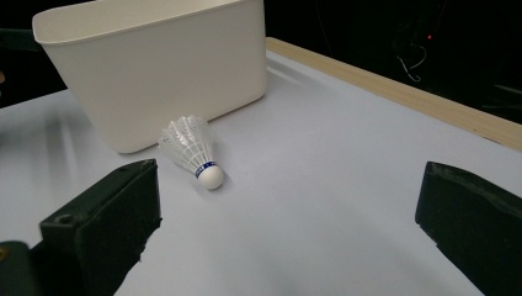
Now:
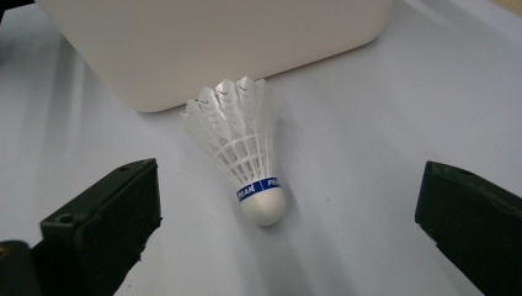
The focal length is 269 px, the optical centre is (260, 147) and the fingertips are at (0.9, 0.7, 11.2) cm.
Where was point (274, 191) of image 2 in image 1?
[215, 167]
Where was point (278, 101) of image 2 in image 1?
[213, 134]
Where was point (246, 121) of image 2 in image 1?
[195, 135]
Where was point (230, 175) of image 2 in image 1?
[190, 166]
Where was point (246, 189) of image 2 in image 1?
[200, 168]
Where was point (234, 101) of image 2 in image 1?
[187, 126]
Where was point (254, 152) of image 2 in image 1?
[201, 150]
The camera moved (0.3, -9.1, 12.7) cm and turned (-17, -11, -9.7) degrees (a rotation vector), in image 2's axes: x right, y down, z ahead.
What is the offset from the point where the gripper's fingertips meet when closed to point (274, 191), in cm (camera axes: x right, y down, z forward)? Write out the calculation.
Match in image 1: (215, 167)
Lens distortion: small
With the camera's turn undone = (215, 167) rotated by (17, 11, 9.7) degrees = (271, 83)
Shift in y = 83 - 191 = -108 px
Pixels from centre = 83 - 147 = -64 px
Depth = (focal length * move down - pixels from centre * move ahead) / shift = (269 * (-9.1) - (-64) * 12.7) / (-108) = (-2447.9 - (-812.8)) / (-108) = -1635.1 / (-108) = 15.1 cm
Right of the camera = (x - centre x) * depth / focal length = (274 - 260) * 15.1 / 269 = 0.8 cm
Down from the camera = (y - centre y) * depth / focal length = (191 - 147) * 15.1 / 269 = 2.5 cm
From the fingertips = (right, down, depth) - fingertips = (0.8, 2.5, 15.1) - (0.9, 0.7, 11.2) = (-0.1, 1.8, 3.9) cm
Between the fingers? no
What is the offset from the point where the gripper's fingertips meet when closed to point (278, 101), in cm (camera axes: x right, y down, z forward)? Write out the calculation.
Match in image 1: (213, 134)
Lens distortion: small
With the camera's turn undone = (213, 134) rotated by (17, 11, 9.7) degrees = (274, 47)
Shift in y = 47 - 101 = -54 px
Pixels from centre = 47 - 147 = -100 px
Depth = (focal length * move down - pixels from centre * move ahead) / shift = (269 * (-9.1) - (-100) * 12.7) / (-54) = (-2447.9 - (-1270)) / (-54) = -1177.9 / (-54) = 21.8 cm
Right of the camera = (x - centre x) * depth / focal length = (278 - 260) * 21.8 / 269 = 1.5 cm
Down from the camera = (y - centre y) * depth / focal length = (101 - 147) * 21.8 / 269 = -3.7 cm
From the fingertips = (right, down, depth) - fingertips = (1.5, -3.7, 21.8) - (0.9, 0.7, 11.2) = (0.6, -4.4, 10.6) cm
Between the fingers? no
